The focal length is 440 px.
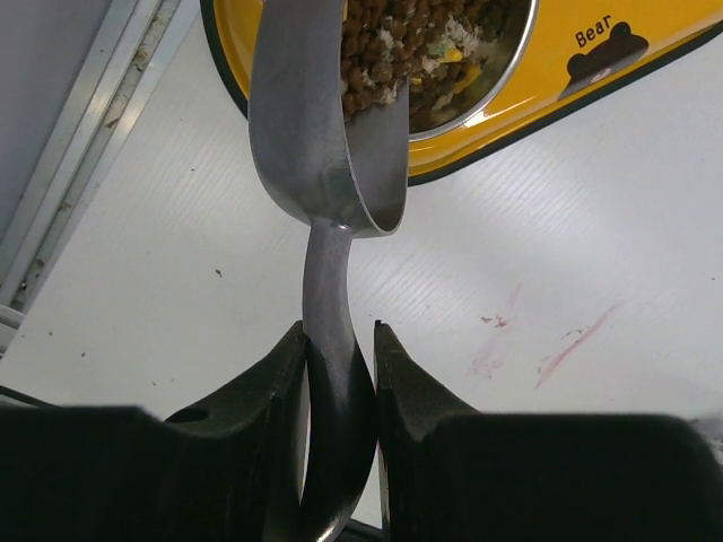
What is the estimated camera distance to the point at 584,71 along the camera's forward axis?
0.812 feet

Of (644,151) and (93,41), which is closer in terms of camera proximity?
(93,41)

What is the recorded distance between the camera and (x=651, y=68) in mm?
289

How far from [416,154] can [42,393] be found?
35.5 centimetres

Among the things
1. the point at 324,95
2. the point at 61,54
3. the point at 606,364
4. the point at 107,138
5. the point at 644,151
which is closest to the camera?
the point at 324,95

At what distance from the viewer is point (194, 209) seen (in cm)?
30.4

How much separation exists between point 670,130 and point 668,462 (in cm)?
36.8

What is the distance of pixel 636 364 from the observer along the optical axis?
42.6 cm

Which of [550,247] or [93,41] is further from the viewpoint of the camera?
[550,247]

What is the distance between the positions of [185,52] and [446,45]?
15.3 cm

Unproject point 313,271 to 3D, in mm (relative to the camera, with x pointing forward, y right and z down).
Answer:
(128, -15, -1)

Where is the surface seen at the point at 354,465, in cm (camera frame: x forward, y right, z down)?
(10.8, -0.3, 4.6)

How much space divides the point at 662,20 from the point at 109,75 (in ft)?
1.074

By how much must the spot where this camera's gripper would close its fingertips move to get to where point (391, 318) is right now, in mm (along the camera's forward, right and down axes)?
(218, 29, 16)

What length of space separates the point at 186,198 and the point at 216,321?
0.101 m

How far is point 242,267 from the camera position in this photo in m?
0.328

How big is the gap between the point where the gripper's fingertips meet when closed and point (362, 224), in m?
0.039

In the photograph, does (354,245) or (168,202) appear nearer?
(168,202)

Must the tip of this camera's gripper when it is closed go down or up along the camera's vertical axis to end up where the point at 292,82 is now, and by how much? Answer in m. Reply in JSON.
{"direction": "up", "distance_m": 0.070}

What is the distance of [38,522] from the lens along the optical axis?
2.9 cm

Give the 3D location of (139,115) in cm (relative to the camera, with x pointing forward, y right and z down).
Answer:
(27.5, -14.1, -10.1)

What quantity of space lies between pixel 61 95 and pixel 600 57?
0.327m

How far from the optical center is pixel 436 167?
30.5 centimetres

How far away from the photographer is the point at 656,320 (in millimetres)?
402

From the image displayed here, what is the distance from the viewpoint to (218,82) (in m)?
0.269

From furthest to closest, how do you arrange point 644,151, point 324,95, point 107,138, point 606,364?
point 606,364 > point 644,151 > point 107,138 > point 324,95

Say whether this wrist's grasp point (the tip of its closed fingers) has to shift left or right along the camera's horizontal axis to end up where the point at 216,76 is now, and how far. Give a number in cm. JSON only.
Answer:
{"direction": "left", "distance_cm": 8.4}
